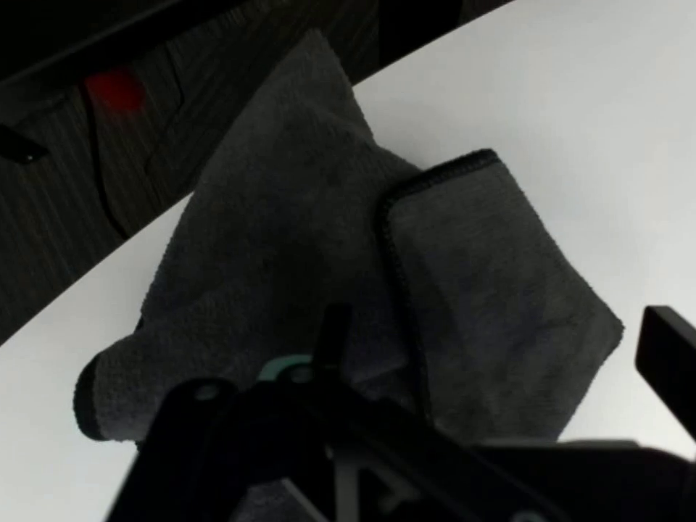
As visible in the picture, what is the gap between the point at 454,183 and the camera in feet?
0.59

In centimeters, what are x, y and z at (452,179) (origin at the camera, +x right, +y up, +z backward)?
(3.6, 2.8, -18.1)

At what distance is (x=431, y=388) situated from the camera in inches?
7.84

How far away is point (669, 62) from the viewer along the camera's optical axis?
24.4 centimetres

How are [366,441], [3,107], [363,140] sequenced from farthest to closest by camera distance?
[363,140], [3,107], [366,441]

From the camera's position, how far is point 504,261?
0.19m

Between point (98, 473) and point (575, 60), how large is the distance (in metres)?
0.28

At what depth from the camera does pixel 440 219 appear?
181 mm

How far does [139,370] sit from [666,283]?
223mm

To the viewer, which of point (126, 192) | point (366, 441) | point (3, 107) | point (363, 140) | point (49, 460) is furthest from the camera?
point (126, 192)

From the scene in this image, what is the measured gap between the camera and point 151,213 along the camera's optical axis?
98.0 cm

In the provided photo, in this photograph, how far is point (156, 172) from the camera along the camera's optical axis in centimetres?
98.6

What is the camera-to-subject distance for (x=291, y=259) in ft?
0.64

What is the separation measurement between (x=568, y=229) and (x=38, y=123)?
1.06m

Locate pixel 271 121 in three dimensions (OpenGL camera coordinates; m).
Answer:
(-0.029, 0.054, -0.209)

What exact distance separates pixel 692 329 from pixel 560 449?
67 millimetres

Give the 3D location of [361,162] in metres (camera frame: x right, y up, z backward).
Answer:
(0.005, 0.036, -0.194)

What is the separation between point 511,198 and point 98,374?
154mm

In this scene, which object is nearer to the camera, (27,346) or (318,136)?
(318,136)

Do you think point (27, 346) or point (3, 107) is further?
point (27, 346)

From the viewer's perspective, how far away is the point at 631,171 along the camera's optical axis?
0.24 m

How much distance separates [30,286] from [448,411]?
99.5cm

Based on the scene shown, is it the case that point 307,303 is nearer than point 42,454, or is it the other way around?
point 307,303
